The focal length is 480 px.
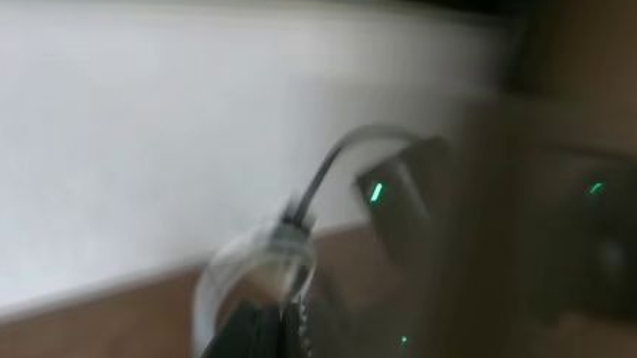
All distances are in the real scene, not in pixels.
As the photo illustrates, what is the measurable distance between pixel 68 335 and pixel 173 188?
0.209 meters

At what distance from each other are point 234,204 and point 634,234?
0.534m

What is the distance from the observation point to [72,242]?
1.819 ft

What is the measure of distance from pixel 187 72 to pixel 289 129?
0.188m

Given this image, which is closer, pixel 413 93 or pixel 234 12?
pixel 234 12

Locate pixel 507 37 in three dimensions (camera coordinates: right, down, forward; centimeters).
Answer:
(35.0, -26.5, 90.4)

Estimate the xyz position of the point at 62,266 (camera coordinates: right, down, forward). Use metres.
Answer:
(-0.312, 0.107, 0.562)

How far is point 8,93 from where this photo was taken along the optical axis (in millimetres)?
433

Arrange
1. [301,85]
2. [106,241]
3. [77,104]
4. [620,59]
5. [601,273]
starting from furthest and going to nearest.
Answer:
[620,59] > [301,85] > [106,241] > [77,104] > [601,273]

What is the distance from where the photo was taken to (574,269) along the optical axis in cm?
23.5

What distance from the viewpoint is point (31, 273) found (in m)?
0.541

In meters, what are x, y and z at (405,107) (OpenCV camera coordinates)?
(0.146, -0.121, 0.818)

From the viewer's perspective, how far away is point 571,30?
2.750ft

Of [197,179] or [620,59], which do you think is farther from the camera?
[620,59]

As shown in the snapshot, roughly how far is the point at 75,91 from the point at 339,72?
35.9cm

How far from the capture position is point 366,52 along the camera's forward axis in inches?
27.51

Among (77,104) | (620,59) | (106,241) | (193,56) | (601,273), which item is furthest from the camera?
(620,59)

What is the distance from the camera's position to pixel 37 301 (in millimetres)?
562

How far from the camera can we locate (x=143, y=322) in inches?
22.56

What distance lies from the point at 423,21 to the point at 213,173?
402mm

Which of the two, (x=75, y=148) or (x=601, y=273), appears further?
(x=75, y=148)

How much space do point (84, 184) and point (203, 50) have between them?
0.675ft

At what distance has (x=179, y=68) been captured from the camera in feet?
1.737
